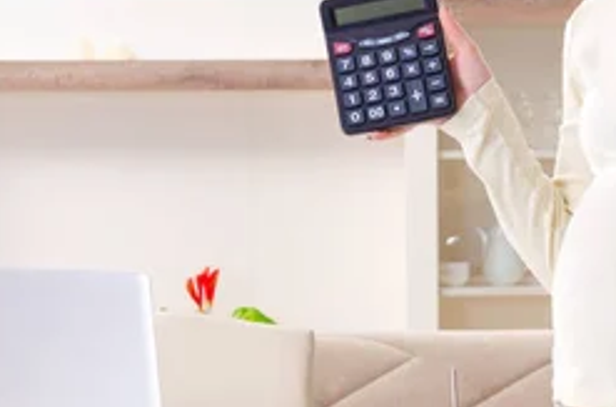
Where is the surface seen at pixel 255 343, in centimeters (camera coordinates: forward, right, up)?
(292, -7, -19)

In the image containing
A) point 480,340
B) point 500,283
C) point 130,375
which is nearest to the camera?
point 130,375

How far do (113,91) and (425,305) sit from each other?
894mm

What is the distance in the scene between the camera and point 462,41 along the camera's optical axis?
1998 millimetres

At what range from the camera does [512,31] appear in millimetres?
4900

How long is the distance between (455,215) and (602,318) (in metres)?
3.07

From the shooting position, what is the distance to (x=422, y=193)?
487cm

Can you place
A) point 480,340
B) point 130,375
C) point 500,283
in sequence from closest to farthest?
1. point 130,375
2. point 480,340
3. point 500,283

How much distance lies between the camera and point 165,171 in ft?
17.1

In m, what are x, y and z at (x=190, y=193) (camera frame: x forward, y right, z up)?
(5.23, -0.28, 0.02)

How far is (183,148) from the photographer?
5.23m

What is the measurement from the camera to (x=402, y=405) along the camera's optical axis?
11.3ft

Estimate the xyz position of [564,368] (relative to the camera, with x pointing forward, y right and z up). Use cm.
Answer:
(188, 22, -14)

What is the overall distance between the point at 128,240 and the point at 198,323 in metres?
2.32

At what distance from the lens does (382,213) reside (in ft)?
17.1

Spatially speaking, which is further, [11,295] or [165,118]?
[165,118]

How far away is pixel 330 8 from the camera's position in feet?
6.64

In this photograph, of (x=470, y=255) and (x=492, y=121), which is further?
(x=470, y=255)

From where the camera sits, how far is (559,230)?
2.01 metres

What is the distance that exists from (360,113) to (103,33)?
3287mm

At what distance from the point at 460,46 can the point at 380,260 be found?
322 cm

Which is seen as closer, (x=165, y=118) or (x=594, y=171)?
(x=594, y=171)

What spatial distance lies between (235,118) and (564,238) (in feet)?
10.9
